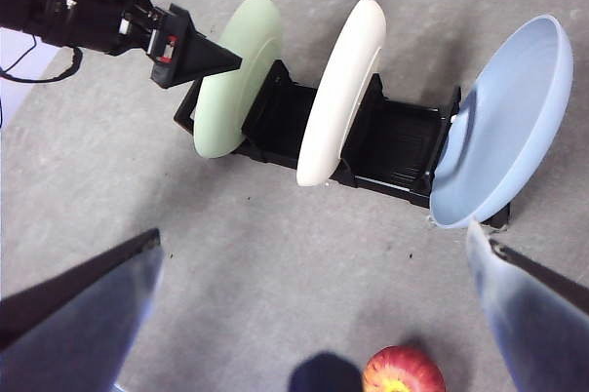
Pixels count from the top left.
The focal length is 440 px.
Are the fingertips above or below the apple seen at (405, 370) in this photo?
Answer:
The fingertips appear above the apple seen at (405, 370) in the photo.
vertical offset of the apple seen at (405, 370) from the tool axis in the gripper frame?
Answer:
The gripper should go 21.8 cm down.
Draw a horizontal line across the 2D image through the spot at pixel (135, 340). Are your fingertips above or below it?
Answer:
In the 2D image, the fingertips are above the spot at pixel (135, 340).
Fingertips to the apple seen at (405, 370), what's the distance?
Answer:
That's about 27.7 cm.
